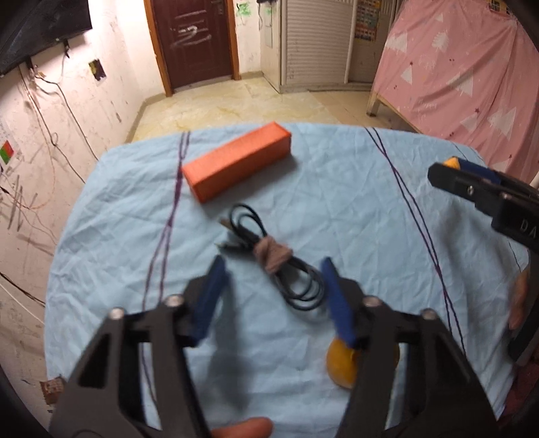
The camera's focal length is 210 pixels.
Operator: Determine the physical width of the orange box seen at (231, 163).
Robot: about 3.2 centimeters
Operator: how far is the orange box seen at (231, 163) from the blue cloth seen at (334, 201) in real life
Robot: about 8.2 centimeters
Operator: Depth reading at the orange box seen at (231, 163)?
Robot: about 14.4 centimeters
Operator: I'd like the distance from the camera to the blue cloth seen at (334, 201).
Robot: about 15.5 centimeters
